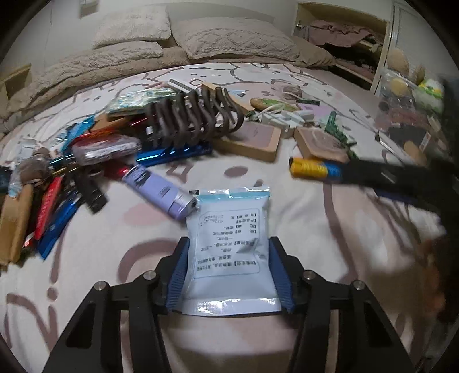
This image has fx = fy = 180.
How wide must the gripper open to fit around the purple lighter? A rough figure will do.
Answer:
24 millimetres
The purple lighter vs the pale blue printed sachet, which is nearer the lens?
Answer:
the pale blue printed sachet
